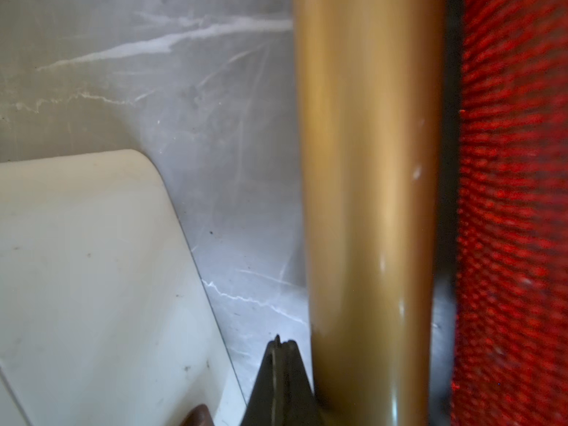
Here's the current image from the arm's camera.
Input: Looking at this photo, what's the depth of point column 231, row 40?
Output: About 87mm
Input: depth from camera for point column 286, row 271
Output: About 106mm
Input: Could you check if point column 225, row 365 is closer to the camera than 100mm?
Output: No
